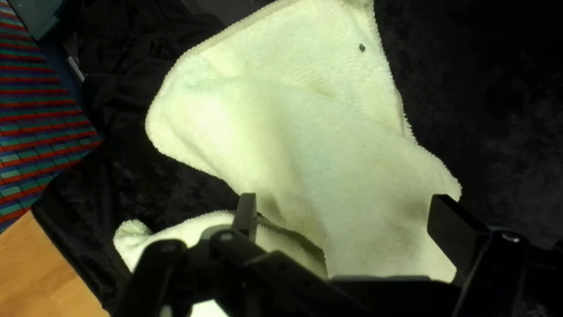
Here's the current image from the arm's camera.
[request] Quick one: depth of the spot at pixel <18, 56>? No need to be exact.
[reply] The camera is 0.94 m from the spot at pixel <18, 56>.
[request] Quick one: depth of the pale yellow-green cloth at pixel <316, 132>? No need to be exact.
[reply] The camera is 0.16 m from the pale yellow-green cloth at pixel <316, 132>.
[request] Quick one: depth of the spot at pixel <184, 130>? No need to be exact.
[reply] The camera is 0.18 m from the spot at pixel <184, 130>.
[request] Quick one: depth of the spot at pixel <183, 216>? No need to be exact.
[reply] The camera is 0.23 m from the spot at pixel <183, 216>.
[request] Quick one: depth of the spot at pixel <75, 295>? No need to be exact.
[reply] The camera is 0.27 m from the spot at pixel <75, 295>.
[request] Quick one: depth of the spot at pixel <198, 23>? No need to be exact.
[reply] The camera is 1.06 m from the spot at pixel <198, 23>.
